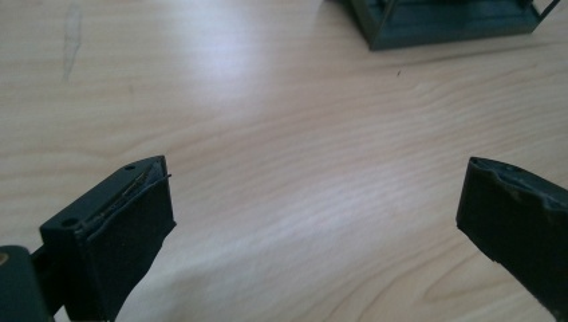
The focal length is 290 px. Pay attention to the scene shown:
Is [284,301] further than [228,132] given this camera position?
No

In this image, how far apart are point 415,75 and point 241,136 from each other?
0.160 m

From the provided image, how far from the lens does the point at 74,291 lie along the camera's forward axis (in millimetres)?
58

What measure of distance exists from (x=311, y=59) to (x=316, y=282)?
16.7 centimetres

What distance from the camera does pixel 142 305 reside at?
4.52 inches

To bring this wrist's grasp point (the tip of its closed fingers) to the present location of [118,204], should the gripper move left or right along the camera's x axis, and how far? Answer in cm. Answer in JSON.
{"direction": "left", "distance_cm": 4.7}

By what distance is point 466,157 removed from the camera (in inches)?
7.61

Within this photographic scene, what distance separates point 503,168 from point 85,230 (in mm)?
97

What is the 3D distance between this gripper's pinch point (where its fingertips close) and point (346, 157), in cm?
7.1

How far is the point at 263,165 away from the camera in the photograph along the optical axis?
163 millimetres

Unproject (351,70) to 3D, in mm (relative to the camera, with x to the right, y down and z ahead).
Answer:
(53, -72, 230)

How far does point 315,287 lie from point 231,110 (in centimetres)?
11.4

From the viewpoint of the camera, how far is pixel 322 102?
202mm

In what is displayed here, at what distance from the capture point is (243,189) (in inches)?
6.00

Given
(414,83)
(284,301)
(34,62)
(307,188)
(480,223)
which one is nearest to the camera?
(480,223)

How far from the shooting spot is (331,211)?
15.4cm

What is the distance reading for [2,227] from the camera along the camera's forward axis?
0.123 meters

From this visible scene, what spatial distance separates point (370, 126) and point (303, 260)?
0.341 ft

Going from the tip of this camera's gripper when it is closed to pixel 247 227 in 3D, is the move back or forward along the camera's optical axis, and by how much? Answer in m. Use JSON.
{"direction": "forward", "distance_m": 0.029}

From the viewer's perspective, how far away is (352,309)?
0.416ft

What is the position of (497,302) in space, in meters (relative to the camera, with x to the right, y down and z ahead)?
(0.103, 0.068, 0.139)

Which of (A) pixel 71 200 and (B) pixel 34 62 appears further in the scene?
(B) pixel 34 62

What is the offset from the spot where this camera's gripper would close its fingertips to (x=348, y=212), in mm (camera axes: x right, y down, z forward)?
(25, 25, 43)

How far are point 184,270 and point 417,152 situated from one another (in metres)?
0.154

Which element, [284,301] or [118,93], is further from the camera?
[118,93]

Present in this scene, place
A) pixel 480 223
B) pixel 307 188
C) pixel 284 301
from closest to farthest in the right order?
1. pixel 480 223
2. pixel 284 301
3. pixel 307 188

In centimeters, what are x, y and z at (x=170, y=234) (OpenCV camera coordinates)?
(-5.2, 3.3, 13.3)
